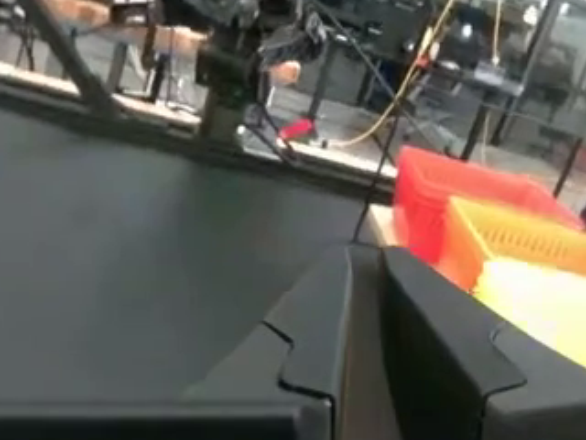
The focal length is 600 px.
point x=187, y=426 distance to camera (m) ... 0.036
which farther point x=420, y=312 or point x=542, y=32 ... point x=542, y=32
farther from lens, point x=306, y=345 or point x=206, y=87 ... point x=206, y=87
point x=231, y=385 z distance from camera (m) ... 0.062
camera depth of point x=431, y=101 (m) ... 3.688
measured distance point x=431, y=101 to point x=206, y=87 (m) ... 3.203
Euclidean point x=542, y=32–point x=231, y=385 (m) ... 4.067
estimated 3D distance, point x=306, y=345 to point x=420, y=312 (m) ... 0.018
